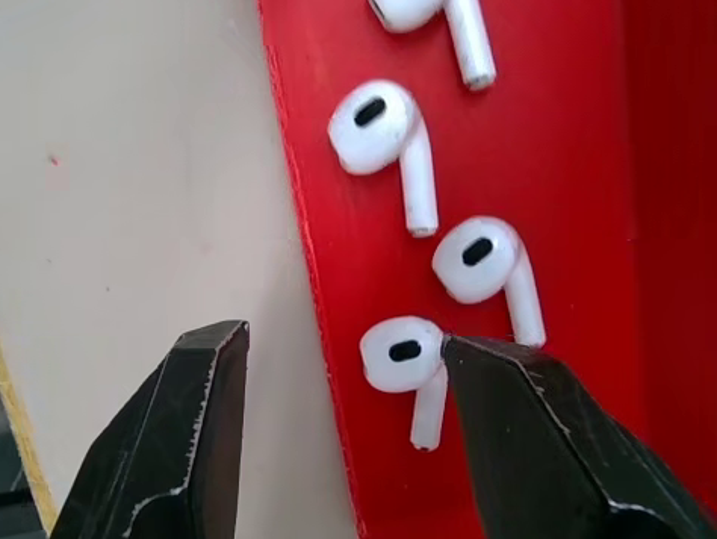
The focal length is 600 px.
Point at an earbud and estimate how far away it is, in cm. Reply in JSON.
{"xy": [481, 259], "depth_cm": 12.3}
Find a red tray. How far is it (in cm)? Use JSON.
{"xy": [605, 144], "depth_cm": 12.8}
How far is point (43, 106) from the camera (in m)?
0.12
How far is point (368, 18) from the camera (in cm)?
12.2
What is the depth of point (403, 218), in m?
0.13
